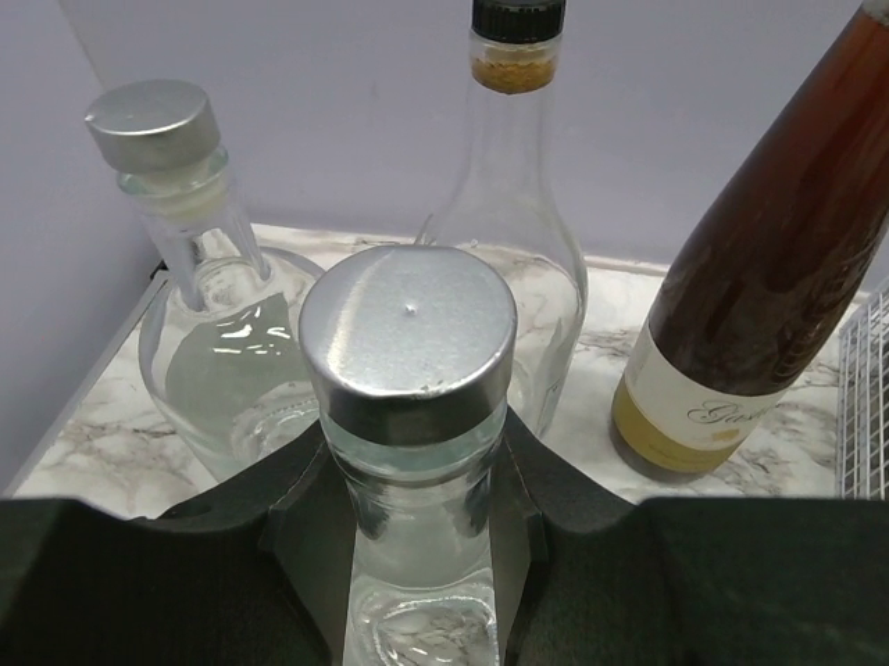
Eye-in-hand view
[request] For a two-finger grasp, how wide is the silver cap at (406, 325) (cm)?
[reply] Something like 3.1cm.
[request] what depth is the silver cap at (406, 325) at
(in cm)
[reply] Depth: 7.9cm.
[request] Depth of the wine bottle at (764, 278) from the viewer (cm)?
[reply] It's 21.1cm away.
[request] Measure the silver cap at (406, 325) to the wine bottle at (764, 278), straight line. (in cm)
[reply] I get 18.6cm.
